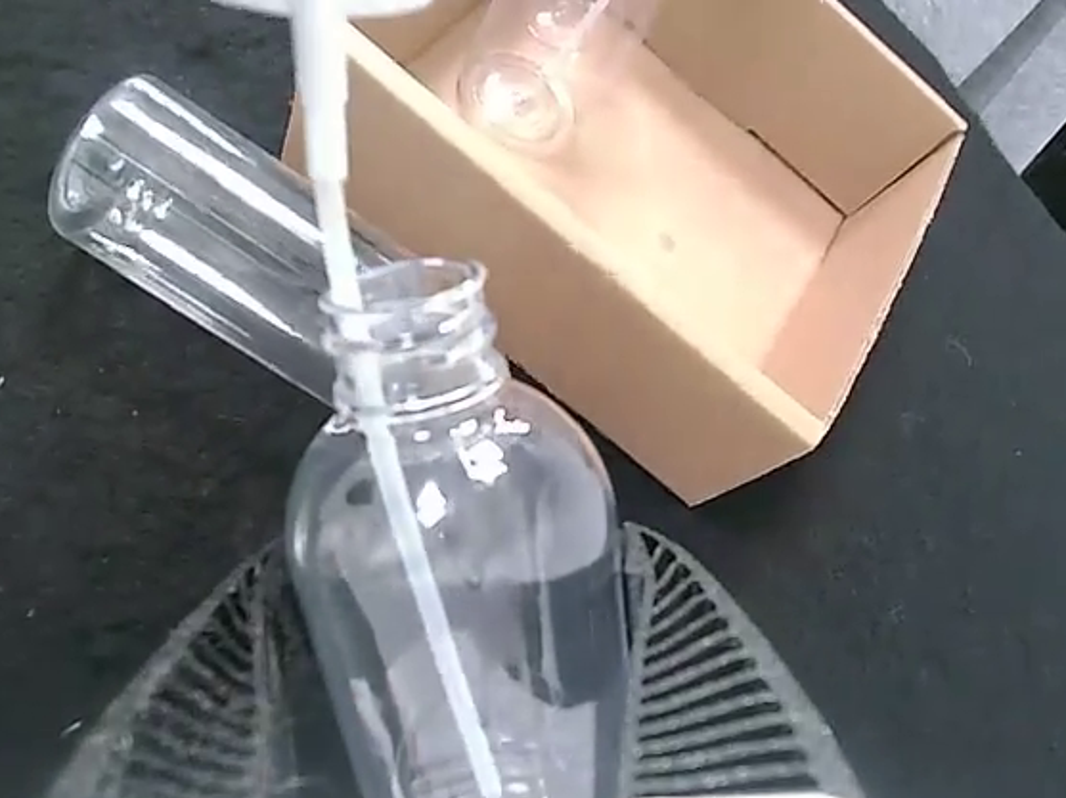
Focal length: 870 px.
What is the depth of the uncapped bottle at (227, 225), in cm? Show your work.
Physical span ≈ 4.3 cm
Edge pixels: (174, 308), (272, 157)
Apparent span = √((272 − 174)² + (308 − 157)²) = 180 px
Distance = focal length × physical span ÷ apparent span = 870 × 4.3 ÷ 180 = 20.8 cm
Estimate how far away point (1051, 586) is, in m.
0.293
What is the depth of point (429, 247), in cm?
23.3
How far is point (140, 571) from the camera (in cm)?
19.2
